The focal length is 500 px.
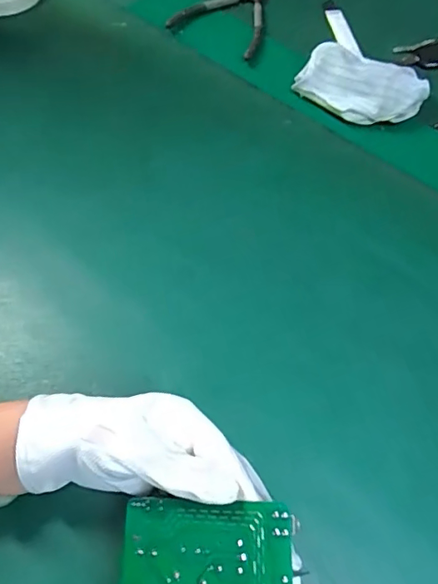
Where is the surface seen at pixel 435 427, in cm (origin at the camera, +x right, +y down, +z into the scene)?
(16.0, 10.0, 37.0)

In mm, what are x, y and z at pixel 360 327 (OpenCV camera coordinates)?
(115, 29, 405)

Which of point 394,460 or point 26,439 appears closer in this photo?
point 26,439

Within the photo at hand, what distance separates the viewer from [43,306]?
42.2 centimetres

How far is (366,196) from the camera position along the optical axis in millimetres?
475

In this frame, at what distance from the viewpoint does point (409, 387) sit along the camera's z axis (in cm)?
38.2

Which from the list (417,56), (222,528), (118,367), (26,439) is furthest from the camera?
(417,56)

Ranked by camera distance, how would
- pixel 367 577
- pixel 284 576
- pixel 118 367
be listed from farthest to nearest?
1. pixel 118 367
2. pixel 367 577
3. pixel 284 576

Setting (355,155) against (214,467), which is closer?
(214,467)

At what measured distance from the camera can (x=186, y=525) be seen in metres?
0.281

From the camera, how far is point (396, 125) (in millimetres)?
514

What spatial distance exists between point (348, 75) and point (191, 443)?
41.7 cm

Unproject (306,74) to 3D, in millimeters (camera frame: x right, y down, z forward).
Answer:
(90, -226, 518)

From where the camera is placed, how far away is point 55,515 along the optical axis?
339mm

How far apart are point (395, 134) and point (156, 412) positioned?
38.7 cm

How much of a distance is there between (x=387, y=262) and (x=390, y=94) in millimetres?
184

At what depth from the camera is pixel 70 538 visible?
0.336 m

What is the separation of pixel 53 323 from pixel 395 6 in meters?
0.598

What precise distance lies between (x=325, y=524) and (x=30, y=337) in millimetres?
268

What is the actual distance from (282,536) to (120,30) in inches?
21.84

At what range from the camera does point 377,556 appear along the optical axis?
0.346m

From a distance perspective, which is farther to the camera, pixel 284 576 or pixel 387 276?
pixel 387 276

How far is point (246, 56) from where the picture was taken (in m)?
0.552
